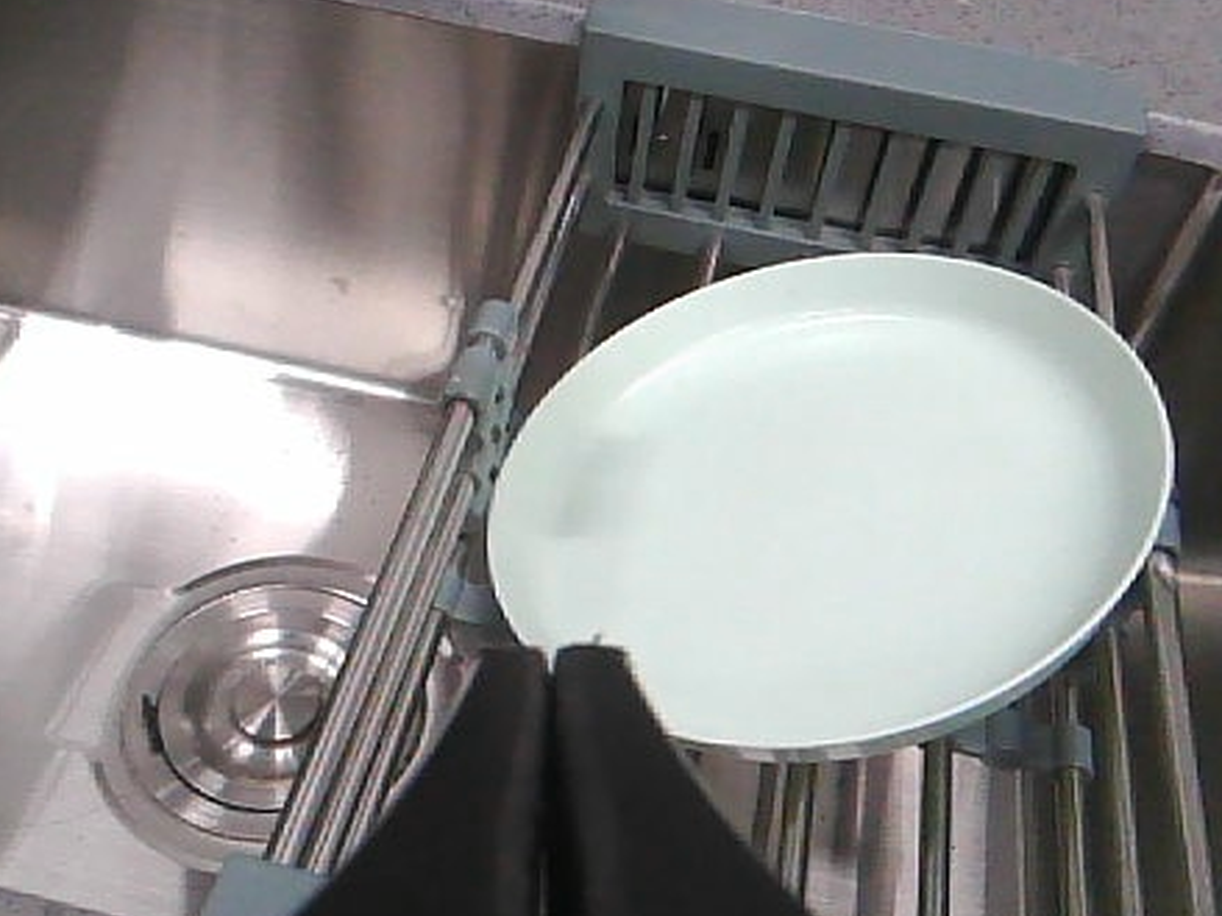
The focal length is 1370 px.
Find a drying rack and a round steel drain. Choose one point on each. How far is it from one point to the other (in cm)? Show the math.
Drying rack: at (864, 123), depth ≈ 48.6 cm
Round steel drain: at (265, 711), depth ≈ 51.5 cm
Offset in the image plane ≈ 30.5 cm
Depth offset = 51.5 − 48.6 = 2.9 cm
Straight-line distance = √(offset in the image plane² + depth offset²) = √(30.5² + 2.9²) = 30.6 cm
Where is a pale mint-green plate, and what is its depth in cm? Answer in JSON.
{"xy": [836, 496], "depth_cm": 39.5}
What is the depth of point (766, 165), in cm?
51.4
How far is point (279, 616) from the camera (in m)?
0.543
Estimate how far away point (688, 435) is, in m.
0.428
